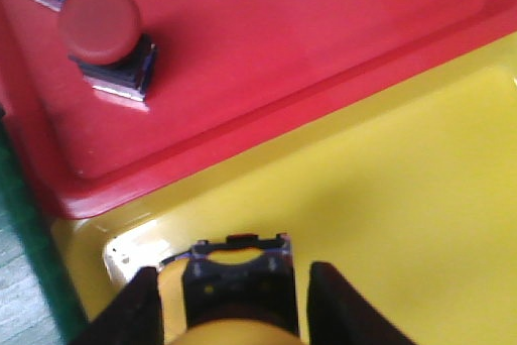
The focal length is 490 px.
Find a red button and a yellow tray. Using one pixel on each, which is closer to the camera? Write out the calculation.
Red button: at (100, 20), depth ≈ 23.2 cm
Yellow tray: at (420, 189), depth ≈ 30.8 cm
Compare the depths: 23.2 < 30.8
Closer: red button
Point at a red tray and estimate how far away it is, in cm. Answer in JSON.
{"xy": [259, 22], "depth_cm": 31.6}
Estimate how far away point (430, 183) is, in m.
0.31
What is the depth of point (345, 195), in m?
0.30
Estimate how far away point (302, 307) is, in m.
0.29
